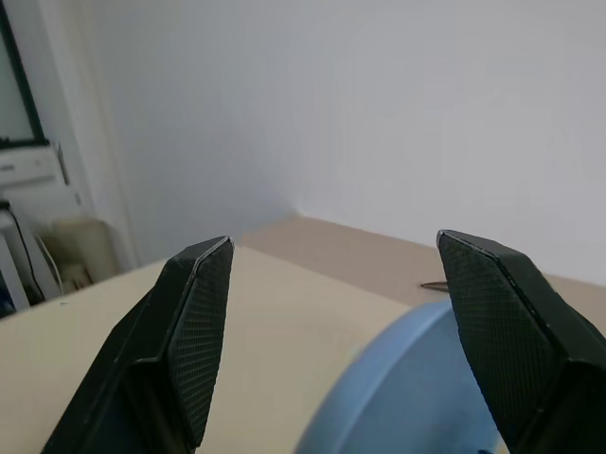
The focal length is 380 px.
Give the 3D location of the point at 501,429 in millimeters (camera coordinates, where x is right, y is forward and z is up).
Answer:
(38, 70, -39)

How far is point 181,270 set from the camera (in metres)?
0.073

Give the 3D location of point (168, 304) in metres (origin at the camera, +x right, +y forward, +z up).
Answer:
(-0.023, 0.065, -0.014)

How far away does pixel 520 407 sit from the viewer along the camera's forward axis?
65mm

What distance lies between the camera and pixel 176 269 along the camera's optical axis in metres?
0.074

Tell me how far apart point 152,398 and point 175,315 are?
0.013 metres

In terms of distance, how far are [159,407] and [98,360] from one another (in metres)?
0.012

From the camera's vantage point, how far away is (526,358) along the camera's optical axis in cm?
6.3

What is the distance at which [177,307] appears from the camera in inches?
2.53

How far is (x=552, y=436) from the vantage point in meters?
0.061

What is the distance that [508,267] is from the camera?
0.072m

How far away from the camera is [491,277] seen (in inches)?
2.88

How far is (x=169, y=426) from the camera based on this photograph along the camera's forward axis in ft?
0.203

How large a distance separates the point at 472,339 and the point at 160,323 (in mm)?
64

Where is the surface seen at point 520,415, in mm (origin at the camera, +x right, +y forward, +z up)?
(39, 65, -33)
